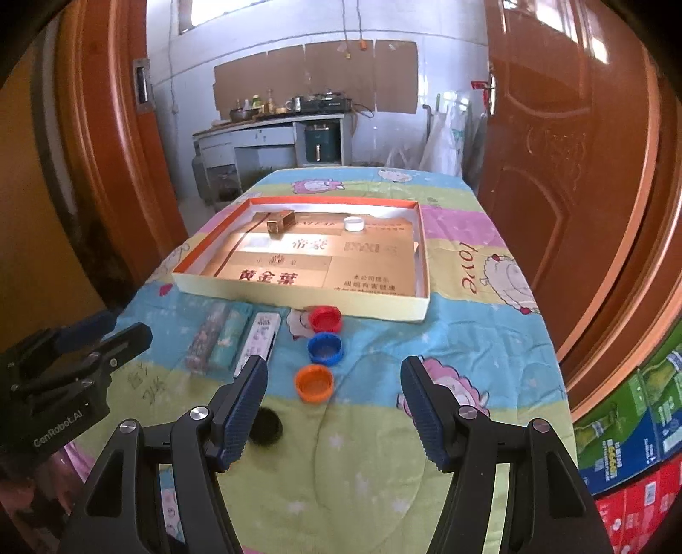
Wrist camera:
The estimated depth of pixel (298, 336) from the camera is 24.6 centimetres.
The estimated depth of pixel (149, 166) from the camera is 29.9 centimetres.
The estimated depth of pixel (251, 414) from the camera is 9.0 centimetres.
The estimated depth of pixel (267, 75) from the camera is 163.7 centimetres.
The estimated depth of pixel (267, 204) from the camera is 44.6 centimetres.
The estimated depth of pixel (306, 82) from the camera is 165.5 centimetres.
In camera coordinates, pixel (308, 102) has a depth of 141.3 centimetres.
